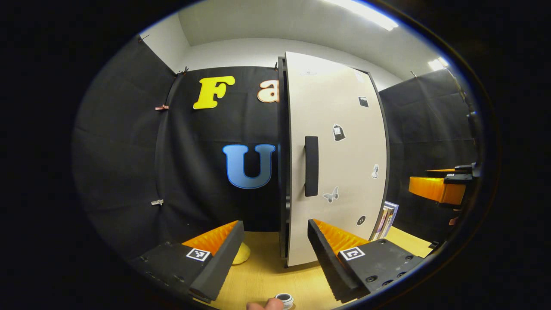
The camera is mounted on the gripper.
Tell me how far into the scene pixel [247, 141] sits, measured from the camera. Report lengths in millimetres. A rough figure will do. Return JSON.
Answer: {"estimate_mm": 783}
So how far away from us is pixel [300, 153] in this picture in millimetres? A rough figure will do. Return JSON.
Answer: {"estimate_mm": 303}
Estimate depth: pixel [269, 202]. Report lengths in millimetres. A rough figure will do. Return JSON.
Answer: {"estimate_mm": 781}
What is the depth value of pixel [200, 65] in millimetres? A rough figure will do. Return JSON.
Answer: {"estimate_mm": 764}
How far does pixel [267, 115] lie from the point of view of this shot in millimetres? A rough figure will do. Return JSON.
Answer: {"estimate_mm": 811}
From the camera's point of view, is pixel [210, 177] more than 500 mm away? Return JSON.
Answer: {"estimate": true}
how far away is pixel [229, 189] from the camera in this shot
Report lengths in millimetres. A rough figure will do. Return JSON.
Answer: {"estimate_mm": 761}
